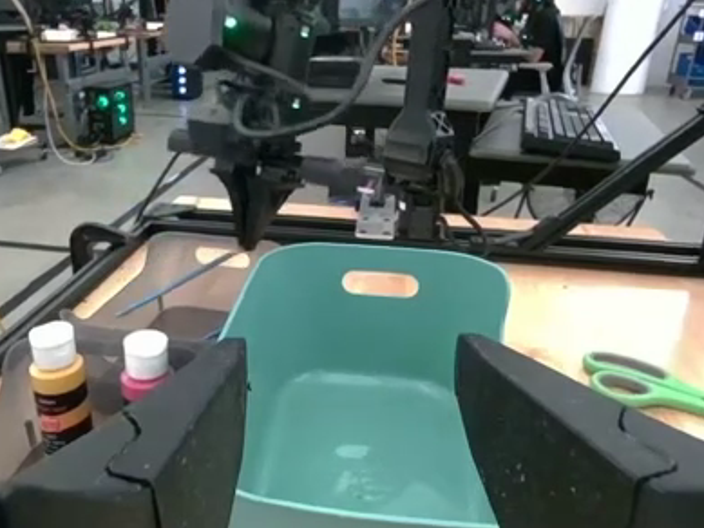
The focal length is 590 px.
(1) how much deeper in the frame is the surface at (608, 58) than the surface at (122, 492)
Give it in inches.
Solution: Relative to the camera, the surface at (608, 58) is deeper than the surface at (122, 492) by 212.0 inches.
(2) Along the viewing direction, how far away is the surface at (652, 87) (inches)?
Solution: From where the picture was taken, the surface at (652, 87) is about 226.3 inches away.
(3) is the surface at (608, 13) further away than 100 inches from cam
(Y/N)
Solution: Y
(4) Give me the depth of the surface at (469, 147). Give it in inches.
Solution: From the lens, the surface at (469, 147) is about 43.3 inches away.
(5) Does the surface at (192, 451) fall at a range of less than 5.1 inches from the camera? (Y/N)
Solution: Y
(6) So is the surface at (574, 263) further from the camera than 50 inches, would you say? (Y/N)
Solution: N
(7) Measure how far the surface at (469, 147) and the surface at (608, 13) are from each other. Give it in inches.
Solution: The real-world distance between the surface at (469, 147) and the surface at (608, 13) is approximately 202.7 inches.
